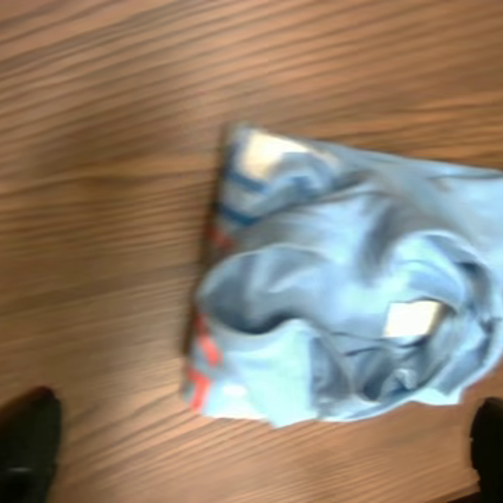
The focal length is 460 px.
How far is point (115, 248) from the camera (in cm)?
29.5
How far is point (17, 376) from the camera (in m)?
0.307
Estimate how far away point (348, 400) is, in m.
0.264
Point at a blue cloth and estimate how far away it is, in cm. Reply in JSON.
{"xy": [356, 231], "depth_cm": 26.7}
